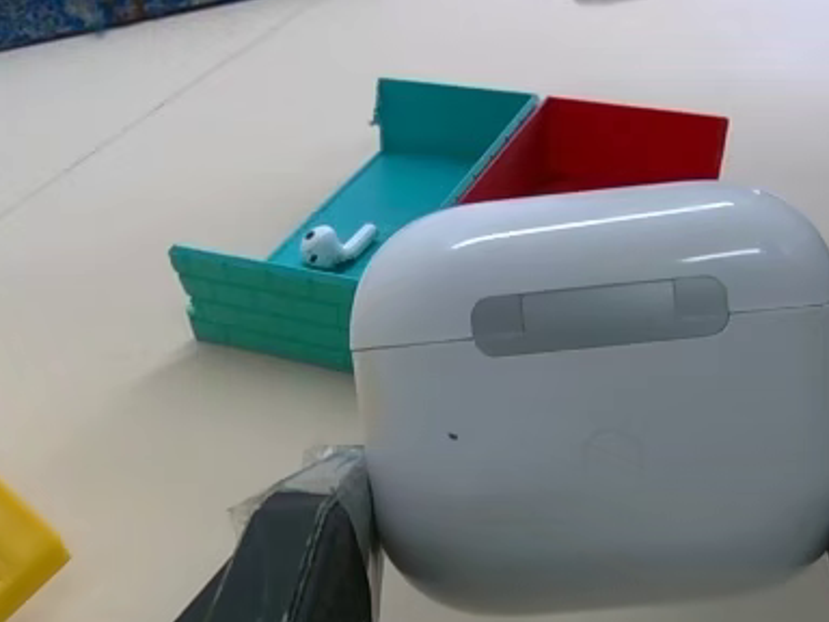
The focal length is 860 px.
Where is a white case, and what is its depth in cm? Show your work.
Pixel: (603, 389)
Edges: (584, 194), (625, 603)
Apparent span = sqrt((625 - 584)^2 + (603 - 194)^2) = 411 px
Physical span: about 4.3 cm
Depth = focal length * physical span / apparent span = 860 * 4.3 / 411 = 9.0 cm
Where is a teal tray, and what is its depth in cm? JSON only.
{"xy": [281, 307], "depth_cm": 26.1}
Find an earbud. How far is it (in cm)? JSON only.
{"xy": [324, 249], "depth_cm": 30.0}
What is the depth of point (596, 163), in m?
0.355
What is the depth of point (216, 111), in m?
0.454
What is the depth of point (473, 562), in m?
0.090
